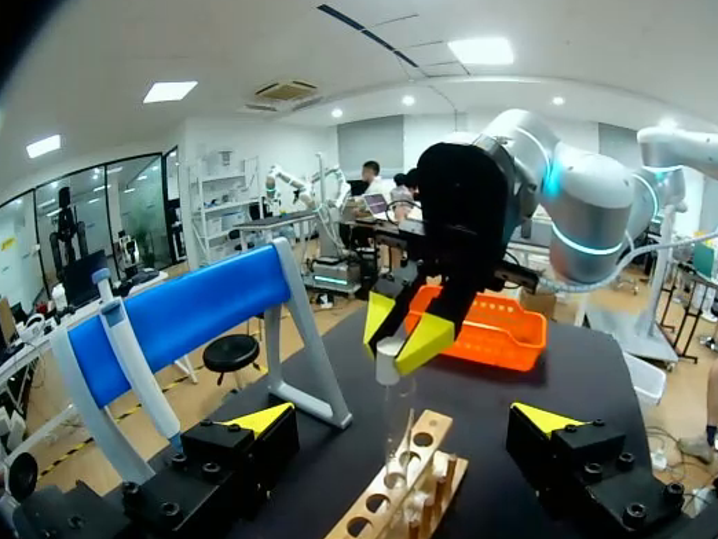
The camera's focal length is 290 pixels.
**Question:** Straight-line distance, the surface at (208, 149) to the surface at (352, 136), in feet?
**Answer:** 10.4

**Question:** Based on this photo, what's the distance between the surface at (267, 395) and the surface at (339, 470), in feet?
**Answer:** 0.7

**Question:** I'm wondering how far the surface at (523, 98) is from the surface at (314, 409). I need it in feet.
**Answer:** 15.5

**Question:** Which has the larger distance to the camera, the surface at (523, 98) or the surface at (314, 409)?
**Answer:** surface at (523, 98)

**Question:** Need the closer of the surface at (352, 136) and the surface at (208, 149) to the camera.
**Answer:** surface at (208, 149)

